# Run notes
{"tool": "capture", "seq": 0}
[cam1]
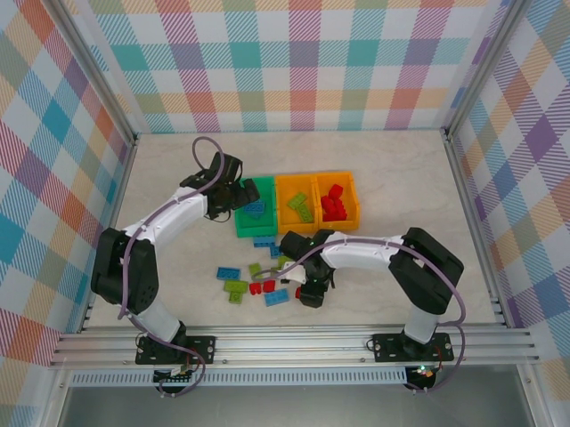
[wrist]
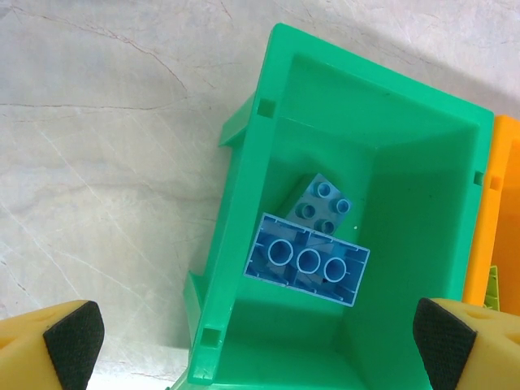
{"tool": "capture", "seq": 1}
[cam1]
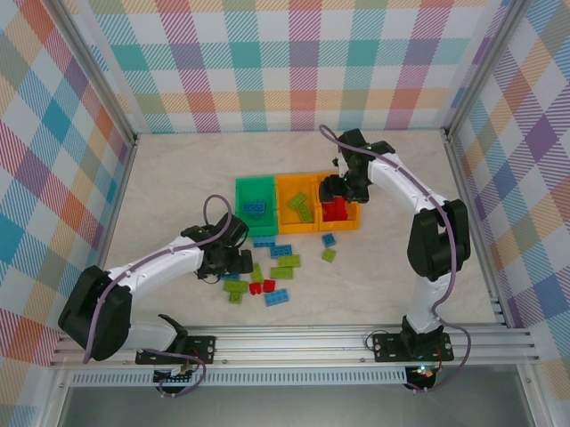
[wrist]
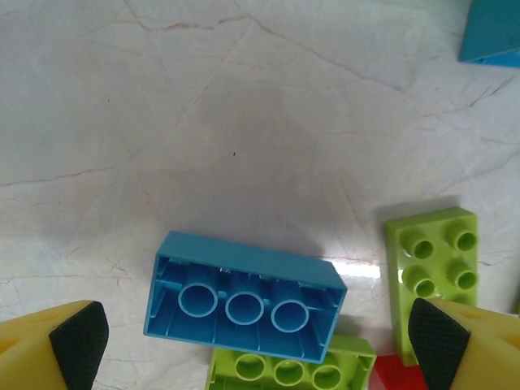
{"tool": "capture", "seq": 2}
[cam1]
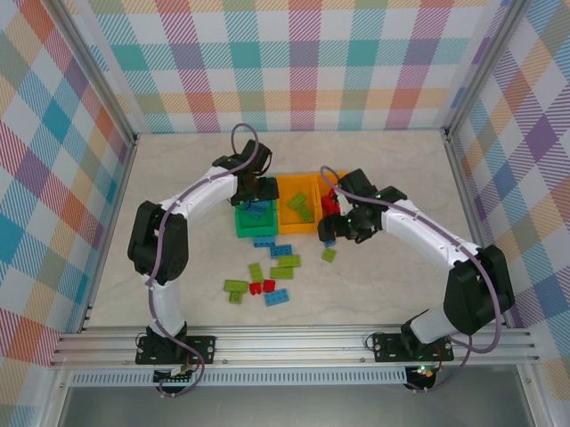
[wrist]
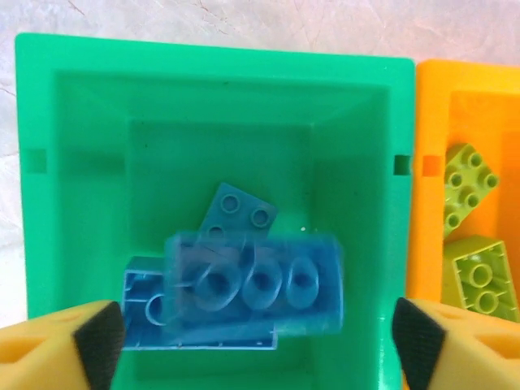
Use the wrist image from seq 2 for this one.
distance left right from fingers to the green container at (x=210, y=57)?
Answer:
Left by 1.4 centimeters.
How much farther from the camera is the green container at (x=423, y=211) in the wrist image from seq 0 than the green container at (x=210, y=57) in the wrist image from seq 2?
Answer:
7.9 centimeters.
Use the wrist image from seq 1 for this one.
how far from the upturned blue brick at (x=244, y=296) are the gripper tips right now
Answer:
2.2 centimeters.
